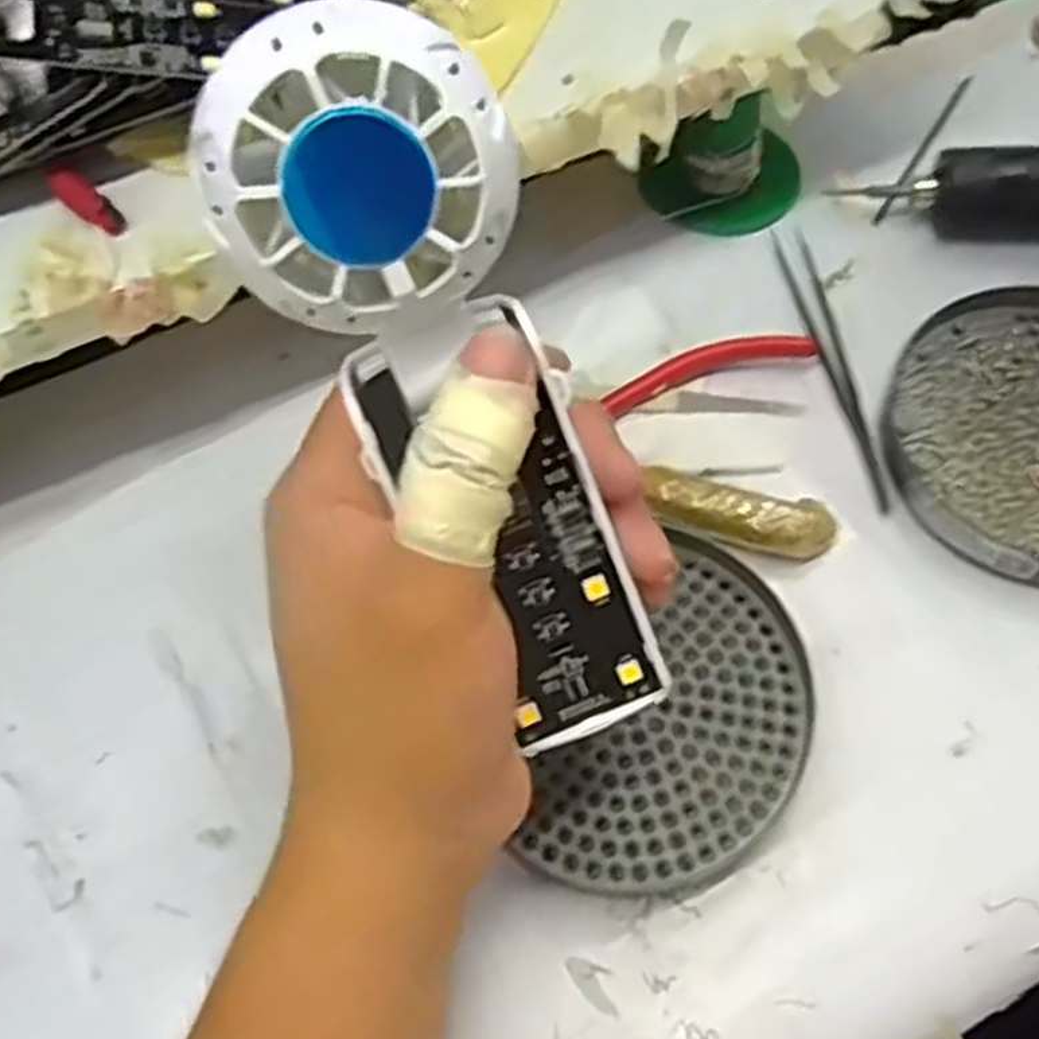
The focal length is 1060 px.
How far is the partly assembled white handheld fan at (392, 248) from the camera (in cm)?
23.3
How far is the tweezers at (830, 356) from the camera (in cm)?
39.9
